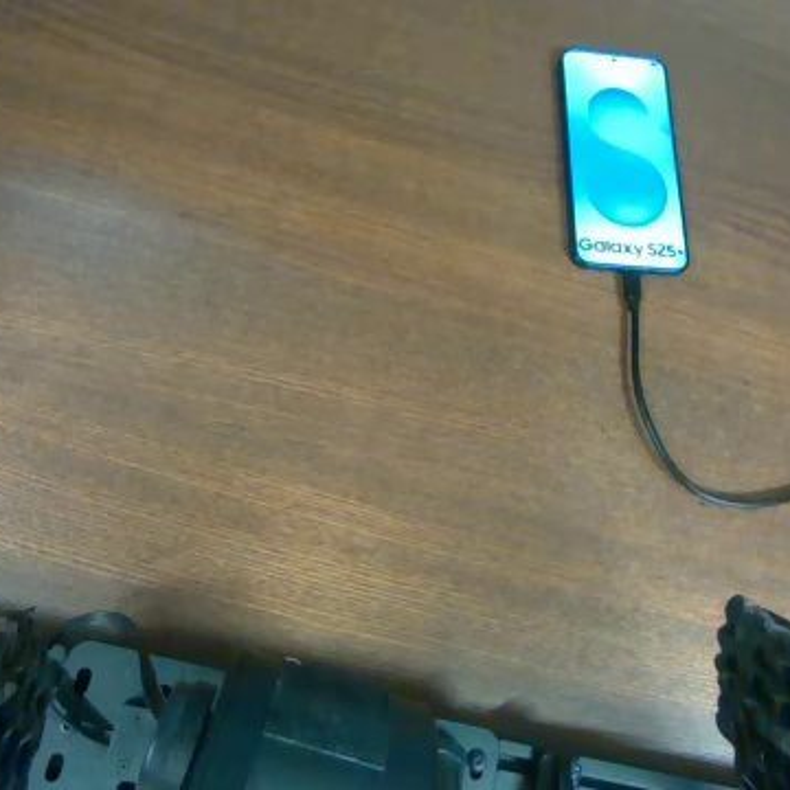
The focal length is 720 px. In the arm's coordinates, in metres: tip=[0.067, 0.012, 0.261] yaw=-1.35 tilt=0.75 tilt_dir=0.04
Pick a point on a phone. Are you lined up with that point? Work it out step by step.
Phone: pixel (619, 139)
Spot straight below the gripper: (294, 613)
Offset right in the picture ~ 0.194 m
Offset up in the picture ~ 0.295 m
Picture right, in the arm's axes = (cos(yaw), sin(yaw)) = (cos(-1.35), sin(-1.35)) = (0.219, -0.976)
Picture up, in the arm's axes = (-sin(yaw), cos(yaw)) = (0.976, 0.219)
Move = offset right * picture right + offset up * picture up = 0.194 * (0.219, -0.976) + 0.295 * (0.976, 0.219) = (0.330, -0.125) m
Target = tip + move = (0.067, 0.012) + (0.330, -0.125) = (0.397, -0.113) m
Distance to move = sqrt(0.330**2 + (-0.125)**2) = 0.353 m
Lined up (within 0.02 m)? 0.353 >= 0.02, so no
